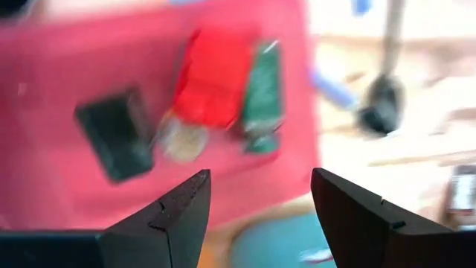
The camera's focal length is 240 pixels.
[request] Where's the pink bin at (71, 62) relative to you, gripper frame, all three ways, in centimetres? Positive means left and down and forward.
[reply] (15.5, -4.5, 11.7)
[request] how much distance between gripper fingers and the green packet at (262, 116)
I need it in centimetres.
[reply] 12.1
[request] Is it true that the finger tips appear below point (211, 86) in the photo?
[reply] yes
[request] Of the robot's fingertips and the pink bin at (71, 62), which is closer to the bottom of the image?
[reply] the robot's fingertips
